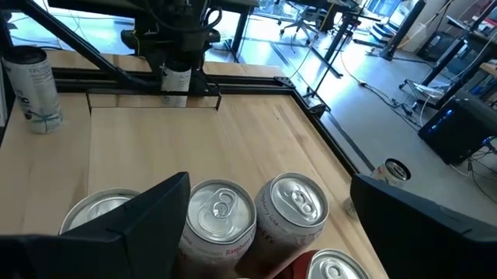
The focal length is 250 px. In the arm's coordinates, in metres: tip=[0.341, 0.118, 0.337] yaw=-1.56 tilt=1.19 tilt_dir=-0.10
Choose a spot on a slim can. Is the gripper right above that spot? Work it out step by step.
Slim can: pixel (220, 227)
Going straight down, the gripper lands at: (230, 269)
Offset right in the image ≈ -0.013 m
Offset up in the image ≈ 0.021 m
Image right, in the arm's axes = (cos(yaw), sin(yaw)) = (cos(-1.56), sin(-1.56)) = (0.011, -1.000)
Image up, in the arm's axes = (-sin(yaw), cos(yaw)) = (1.000, 0.011)
Move = offset right × image right + offset up × image up = -0.013 × (0.011, -1.000) + 0.021 × (1.000, 0.011) = (0.021, 0.013) m
Target = tip + move = (0.341, 0.118) + (0.021, 0.013) = (0.362, 0.131) m
Distance to move = √(0.021² + 0.013²) = 0.025 m
Lined up (within 0.02 m)? 0.025 ≥ 0.02, so no
